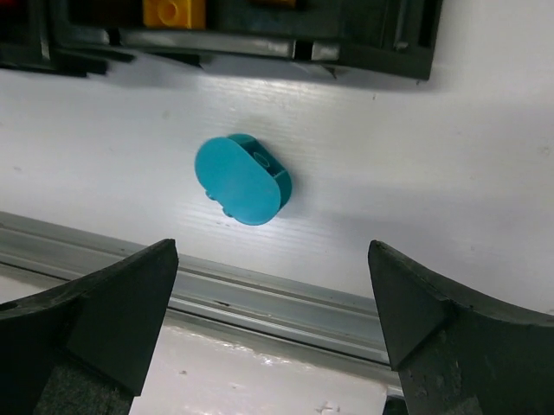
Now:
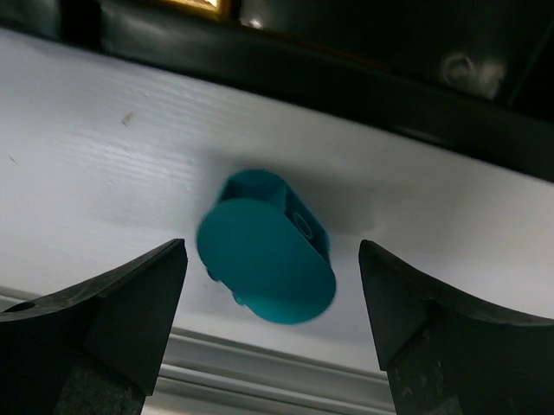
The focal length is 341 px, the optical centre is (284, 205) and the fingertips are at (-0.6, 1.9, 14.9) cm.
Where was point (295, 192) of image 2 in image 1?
[262, 145]
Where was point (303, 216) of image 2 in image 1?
[265, 156]
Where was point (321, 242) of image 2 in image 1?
[277, 172]
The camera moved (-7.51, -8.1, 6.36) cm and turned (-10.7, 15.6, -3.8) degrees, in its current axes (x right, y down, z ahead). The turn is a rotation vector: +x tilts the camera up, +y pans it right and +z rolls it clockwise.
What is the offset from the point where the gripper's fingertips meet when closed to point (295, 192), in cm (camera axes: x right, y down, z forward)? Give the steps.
Match in image 1: (262, 145)
Lens distortion: small
Corrected for the turn = (262, 145) rotated by (10.7, -15.6, 3.8) degrees = (167, 65)
Disparity in x = 167 - 295 = -128 px
Pixels from centre = 167 - 284 = -117 px
Depth = (focal length · move right - pixels from centre · move ahead) / disparity = (341 · (-7.51) - (-117) · 6.36) / (-128) = (-2560.91 - (-744.12)) / (-128) = -1816.79 / (-128) = 14.2 cm
Right of the camera = (x - centre x) · depth / focal length = (295 - 284) · 14.2 / 341 = 0.5 cm
Down from the camera = (y - centre y) · depth / focal length = (192 - 205) · 14.2 / 341 = -0.5 cm
From the fingertips = (right, down, depth) - fingertips = (0.5, -0.5, 14.2) - (-0.6, 1.9, 14.9) = (1.1, -2.4, -0.7) cm
Between the fingers? no
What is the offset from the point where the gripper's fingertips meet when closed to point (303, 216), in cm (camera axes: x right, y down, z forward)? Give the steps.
Match in image 1: (265, 156)
Lens distortion: small
Corrected for the turn = (265, 156) rotated by (10.7, -15.6, 3.8) degrees = (170, 79)
Disparity in y = 79 - 216 = -137 px
Pixels from centre = 79 - 205 = -126 px
Depth = (focal length · move down - pixels from centre · move ahead) / disparity = (341 · (-8.1) - (-126) · 6.36) / (-137) = (-2762.1 - (-801.36)) / (-137) = -1960.74 / (-137) = 14.3 cm
Right of the camera = (x - centre x) · depth / focal length = (303 - 284) · 14.3 / 341 = 0.8 cm
Down from the camera = (y - centre y) · depth / focal length = (216 - 205) · 14.3 / 341 = 0.5 cm
From the fingertips = (right, down, depth) - fingertips = (0.8, 0.5, 14.3) - (-0.6, 1.9, 14.9) = (1.4, -1.4, -0.6) cm
Between the fingers? maybe
